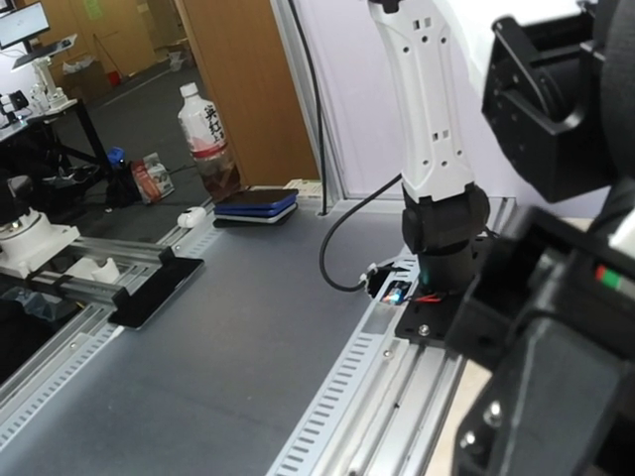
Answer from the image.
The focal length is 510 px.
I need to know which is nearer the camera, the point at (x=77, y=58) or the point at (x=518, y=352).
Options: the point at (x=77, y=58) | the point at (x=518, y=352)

the point at (x=518, y=352)

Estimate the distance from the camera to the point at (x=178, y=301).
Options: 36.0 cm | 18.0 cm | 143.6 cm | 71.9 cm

71.9 cm

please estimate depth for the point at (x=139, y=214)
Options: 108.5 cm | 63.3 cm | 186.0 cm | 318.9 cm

318.9 cm

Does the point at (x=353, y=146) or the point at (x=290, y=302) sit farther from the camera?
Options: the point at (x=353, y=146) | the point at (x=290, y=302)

the point at (x=353, y=146)

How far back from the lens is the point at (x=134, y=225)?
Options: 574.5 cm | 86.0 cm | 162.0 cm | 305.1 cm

305.1 cm

